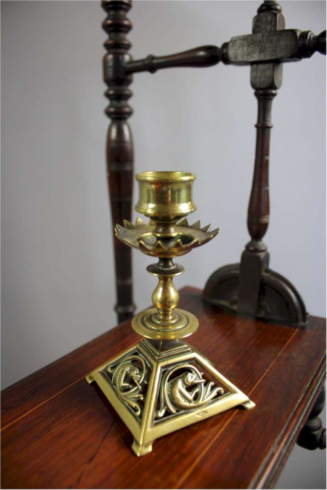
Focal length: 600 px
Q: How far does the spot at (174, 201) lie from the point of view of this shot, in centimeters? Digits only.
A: 33.3
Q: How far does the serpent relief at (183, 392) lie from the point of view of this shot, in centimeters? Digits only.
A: 35.0
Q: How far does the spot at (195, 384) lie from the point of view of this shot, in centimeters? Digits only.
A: 36.9
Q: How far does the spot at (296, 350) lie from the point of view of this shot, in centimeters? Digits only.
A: 43.3
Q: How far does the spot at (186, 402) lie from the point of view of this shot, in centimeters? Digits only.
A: 35.0
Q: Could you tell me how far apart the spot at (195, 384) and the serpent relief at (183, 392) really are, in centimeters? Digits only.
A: 2.1
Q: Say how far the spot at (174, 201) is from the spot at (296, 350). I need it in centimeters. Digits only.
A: 16.7
